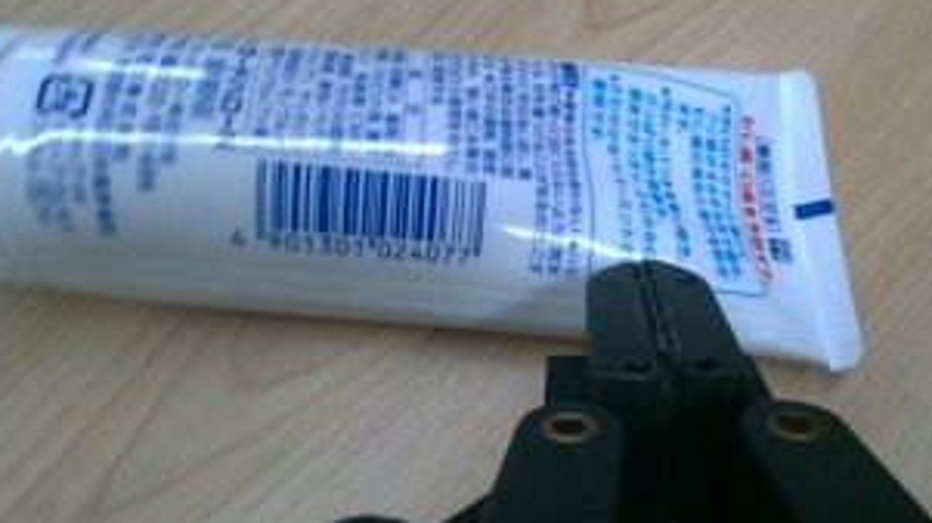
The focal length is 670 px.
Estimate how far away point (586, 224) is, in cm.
10.6
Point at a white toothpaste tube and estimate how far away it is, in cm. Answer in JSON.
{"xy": [261, 174], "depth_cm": 10.2}
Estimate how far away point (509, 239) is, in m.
0.110
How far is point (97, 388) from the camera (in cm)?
11.2
